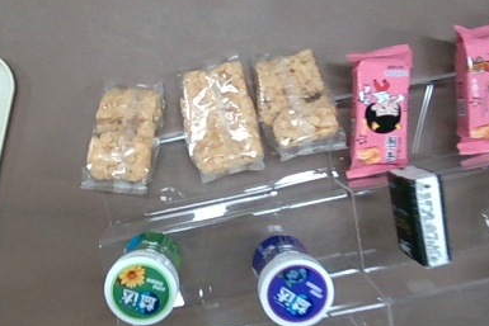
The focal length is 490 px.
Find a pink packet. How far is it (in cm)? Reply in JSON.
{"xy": [380, 70], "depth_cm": 44.4}
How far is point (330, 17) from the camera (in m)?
0.502
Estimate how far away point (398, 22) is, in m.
0.501
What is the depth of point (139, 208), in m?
0.528
